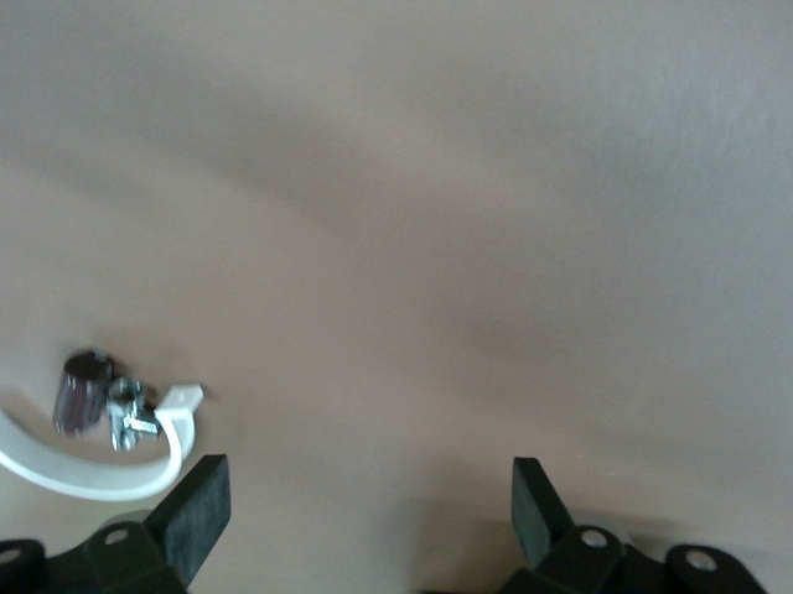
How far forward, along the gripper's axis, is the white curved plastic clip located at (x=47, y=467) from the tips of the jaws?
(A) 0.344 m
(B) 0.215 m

(B) 0.215 m

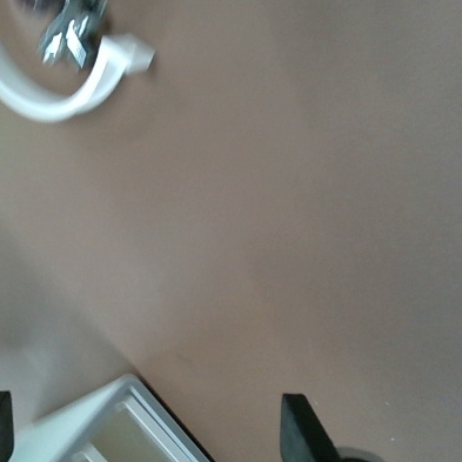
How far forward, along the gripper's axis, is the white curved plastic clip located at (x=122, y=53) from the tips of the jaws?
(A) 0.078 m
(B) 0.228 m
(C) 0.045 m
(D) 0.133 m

(D) 0.133 m

